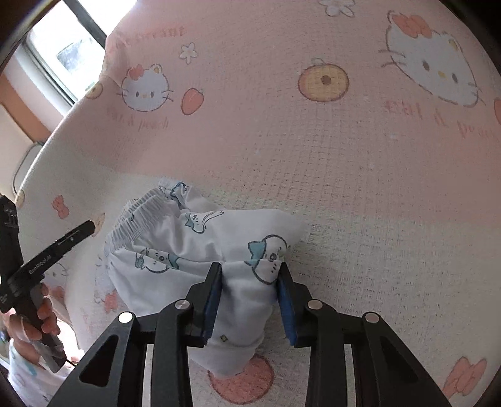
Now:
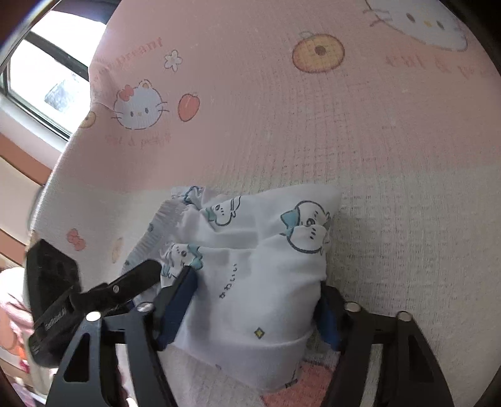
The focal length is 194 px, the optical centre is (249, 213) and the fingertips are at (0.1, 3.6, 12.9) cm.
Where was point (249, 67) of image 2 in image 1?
[257, 79]
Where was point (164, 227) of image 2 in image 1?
[144, 220]
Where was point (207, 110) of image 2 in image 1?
[208, 110]
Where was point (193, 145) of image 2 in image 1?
[189, 142]
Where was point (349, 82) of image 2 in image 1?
[343, 117]
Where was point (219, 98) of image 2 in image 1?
[222, 102]
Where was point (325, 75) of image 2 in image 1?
[324, 105]
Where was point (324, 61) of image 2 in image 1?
[326, 92]
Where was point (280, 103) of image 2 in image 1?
[276, 123]
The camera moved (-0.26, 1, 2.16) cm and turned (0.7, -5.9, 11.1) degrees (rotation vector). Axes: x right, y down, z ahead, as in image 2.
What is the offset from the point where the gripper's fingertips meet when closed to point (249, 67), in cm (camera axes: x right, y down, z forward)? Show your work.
In image 1: (257, 79)
Lens distortion: too large to triangulate
Depth by eye ≈ 20.5 cm
Right of the camera ≈ -0.1 cm
Down from the camera ≈ -19.7 cm
From the fingertips = (right, down, depth) - fingertips = (-0.1, -19.7, 20.5) - (0.1, 3.6, 12.9) = (-0.2, -23.3, 7.6) cm
Between the fingers? no
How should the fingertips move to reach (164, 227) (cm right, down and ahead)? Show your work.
In image 1: (144, 220)
Lens distortion: too large to triangulate
Depth by eye ≈ 15.7 cm
Right of the camera ≈ -7.5 cm
Down from the camera ≈ 1.2 cm
From the fingertips = (right, down, depth) - fingertips = (-7.5, 1.2, 15.7) - (0.1, 3.6, 12.9) = (-7.6, -2.4, 2.8) cm
Between the fingers? no
